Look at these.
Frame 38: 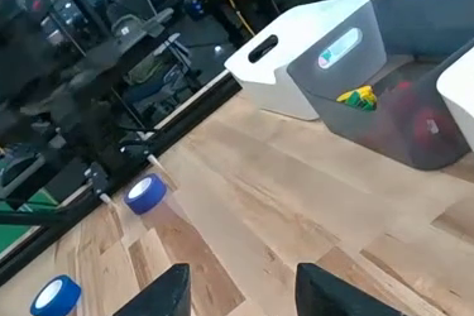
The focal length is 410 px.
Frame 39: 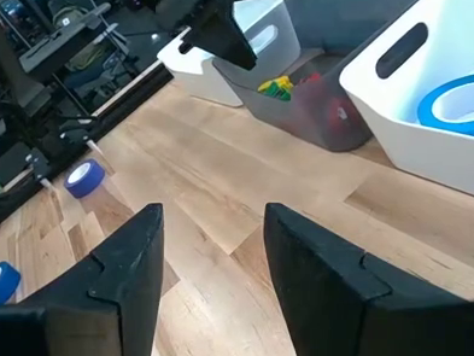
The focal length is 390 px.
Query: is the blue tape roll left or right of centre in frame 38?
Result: left
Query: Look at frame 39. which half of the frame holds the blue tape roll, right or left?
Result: right
